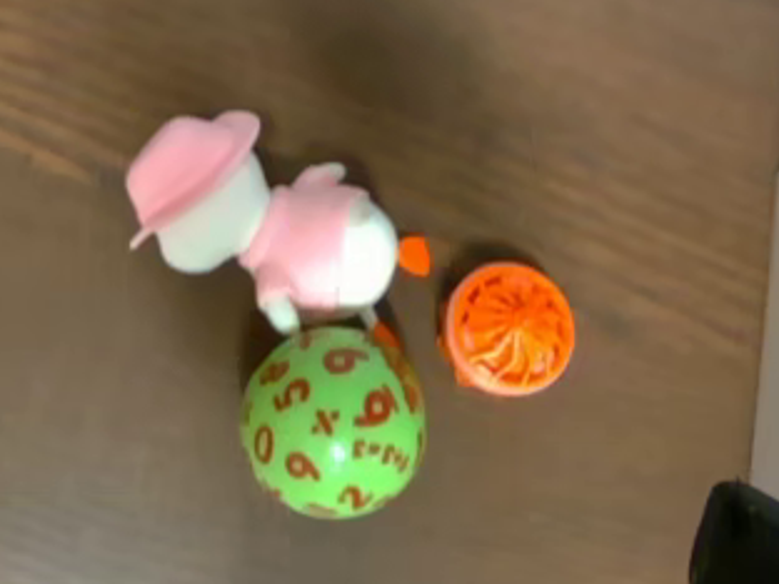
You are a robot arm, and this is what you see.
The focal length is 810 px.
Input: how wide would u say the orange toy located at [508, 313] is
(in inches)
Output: 2.1 inches
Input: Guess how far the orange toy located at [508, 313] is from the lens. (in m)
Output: 0.320 metres
